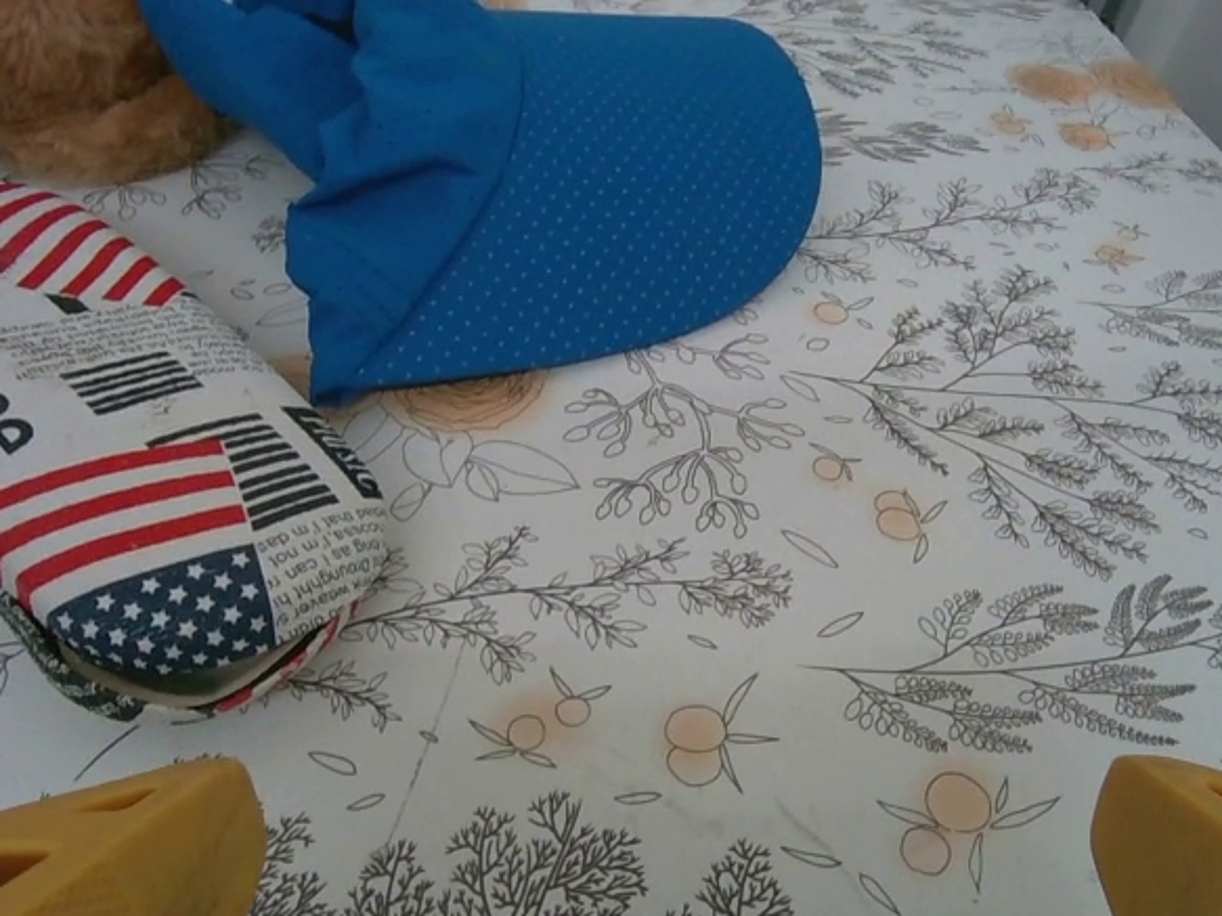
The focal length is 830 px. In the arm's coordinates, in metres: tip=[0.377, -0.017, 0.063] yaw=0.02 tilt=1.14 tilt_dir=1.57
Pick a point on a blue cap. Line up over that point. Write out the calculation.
Blue cap: pixel (546, 179)
Going straight down, the gripper lands at: (662, 906)
Offset right in the picture ≈ -0.030 m
Offset up in the picture ≈ 0.153 m
Picture right, in the arm's axes = (cos(yaw), sin(yaw)) = (cos(0.02), sin(0.02)) = (1.000, 0.020)
Picture up, in the arm's axes = (-sin(yaw), cos(yaw)) = (-0.020, 1.000)
Move = offset right × picture right + offset up × picture up = -0.030 × (1.000, 0.020) + 0.153 × (-0.020, 1.000) = (-0.033, 0.152) m
Target = tip + move = (0.377, -0.017) + (-0.033, 0.152) = (0.344, 0.135) m
Length of the move = √((-0.033)² + 0.152²) = 0.156 m
Lined up before the move (within 0.02 m)? 0.156 ≥ 0.02, so no
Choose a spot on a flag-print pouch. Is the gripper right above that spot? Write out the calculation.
Flag-print pouch: pixel (158, 535)
Going straight down, the gripper lands at: (662, 906)
Offset right in the picture ≈ -0.082 m
Offset up in the picture ≈ 0.047 m
Picture right, in the arm's axes = (cos(yaw), sin(yaw)) = (cos(0.02), sin(0.02)) = (1.000, 0.020)
Picture up, in the arm's axes = (-sin(yaw), cos(yaw)) = (-0.020, 1.000)
Move = offset right × picture right + offset up × picture up = -0.082 × (1.000, 0.020) + 0.047 × (-0.020, 1.000) = (-0.083, 0.045) m
Target = tip + move = (0.377, -0.017) + (-0.083, 0.045) = (0.294, 0.028) m
Length of the move = √((-0.083)² + 0.045²) = 0.094 m
Lined up (within 0.02 m)? 0.094 ≥ 0.02, so no
